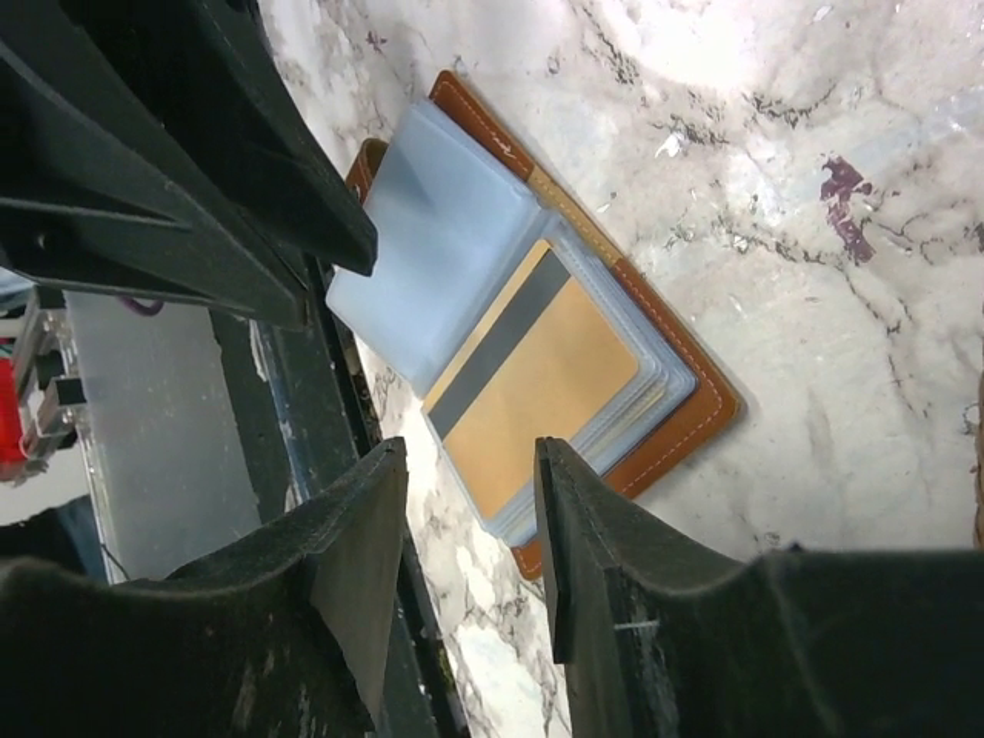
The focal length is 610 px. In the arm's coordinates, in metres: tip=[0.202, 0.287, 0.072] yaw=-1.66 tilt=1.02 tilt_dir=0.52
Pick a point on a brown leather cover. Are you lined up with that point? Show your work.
Brown leather cover: pixel (712, 406)
Going straight down, the gripper lands at: (581, 426)
Gap right in the picture: about 0.037 m
Gap up in the picture: about 0.008 m
Picture right, in the arm's axes = (cos(yaw), sin(yaw)) = (cos(-1.66), sin(-1.66)) = (-0.089, -0.996)
Picture up, in the arm's axes = (-sin(yaw), cos(yaw)) = (0.996, -0.089)
Move = gap right * picture right + gap up * picture up = 0.037 * (-0.089, -0.996) + 0.008 * (0.996, -0.089) = (0.005, -0.038) m
Goal = tip + move = (0.202, 0.287) + (0.005, -0.038) = (0.207, 0.249) m
Distance to move = sqrt(0.005^2 + (-0.038)^2) = 0.038 m
Lined up (within 0.02 m)? 0.038 >= 0.02, so no
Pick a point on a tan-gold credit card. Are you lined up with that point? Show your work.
Tan-gold credit card: pixel (545, 360)
Going straight down, the gripper lands at: (581, 426)
Gap right in the picture: about -0.014 m
Gap up in the picture: about 0.019 m
Picture right, in the arm's axes = (cos(yaw), sin(yaw)) = (cos(-1.66), sin(-1.66)) = (-0.089, -0.996)
Picture up, in the arm's axes = (-sin(yaw), cos(yaw)) = (0.996, -0.089)
Move = gap right * picture right + gap up * picture up = -0.014 * (-0.089, -0.996) + 0.019 * (0.996, -0.089) = (0.020, 0.012) m
Goal = tip + move = (0.202, 0.287) + (0.020, 0.012) = (0.222, 0.299) m
Distance to move = sqrt(0.020^2 + 0.012^2) = 0.023 m
Lined up (within 0.02 m)? 0.023 >= 0.02, so no
